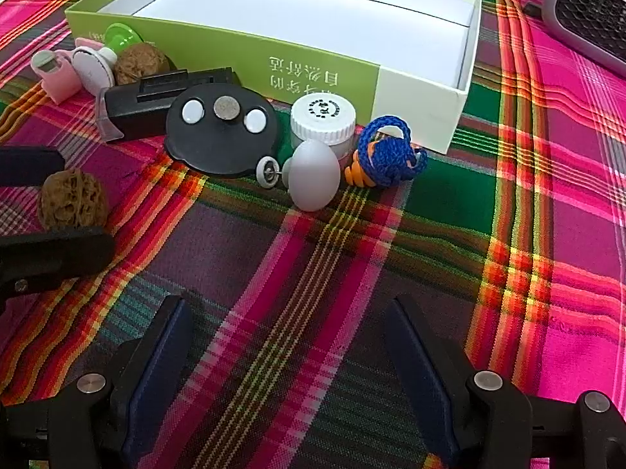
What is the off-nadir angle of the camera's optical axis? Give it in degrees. Approx. 34°
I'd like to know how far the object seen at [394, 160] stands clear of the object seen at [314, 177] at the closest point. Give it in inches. Approx. 0.3 in
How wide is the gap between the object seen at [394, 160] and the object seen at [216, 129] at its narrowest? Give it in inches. Approx. 1.3 in
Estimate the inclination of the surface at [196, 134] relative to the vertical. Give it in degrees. Approx. 64°
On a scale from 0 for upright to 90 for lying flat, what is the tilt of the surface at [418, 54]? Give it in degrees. Approx. 90°
